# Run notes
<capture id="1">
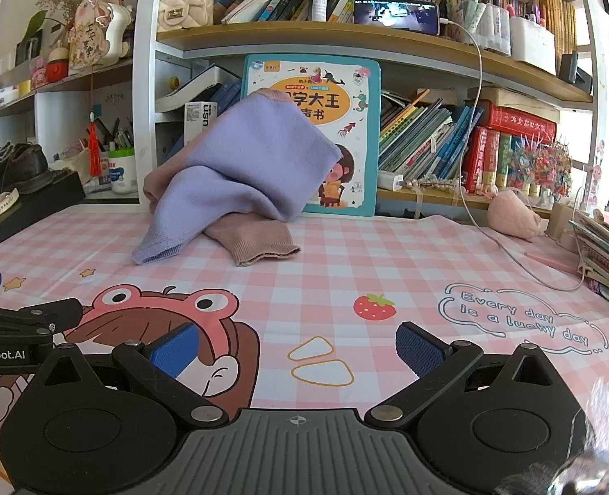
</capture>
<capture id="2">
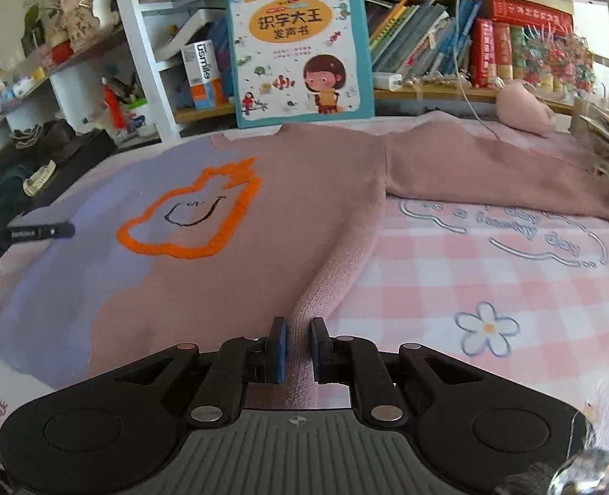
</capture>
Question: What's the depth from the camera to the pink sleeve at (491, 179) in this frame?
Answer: 262 millimeters

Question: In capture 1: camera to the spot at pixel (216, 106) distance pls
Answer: 513 millimeters

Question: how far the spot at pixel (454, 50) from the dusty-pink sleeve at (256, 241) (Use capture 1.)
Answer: 462 millimeters

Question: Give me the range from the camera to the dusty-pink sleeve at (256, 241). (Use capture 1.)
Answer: 355 millimeters

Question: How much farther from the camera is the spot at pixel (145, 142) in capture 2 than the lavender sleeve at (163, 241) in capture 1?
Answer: 342 millimeters

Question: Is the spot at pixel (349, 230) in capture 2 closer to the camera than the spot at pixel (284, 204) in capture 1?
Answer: yes

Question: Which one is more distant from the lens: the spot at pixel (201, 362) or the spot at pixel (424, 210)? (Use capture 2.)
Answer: the spot at pixel (424, 210)

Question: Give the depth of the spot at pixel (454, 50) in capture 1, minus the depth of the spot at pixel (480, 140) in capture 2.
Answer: 79 millimeters

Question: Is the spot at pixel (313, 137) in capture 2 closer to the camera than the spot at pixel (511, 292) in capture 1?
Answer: no

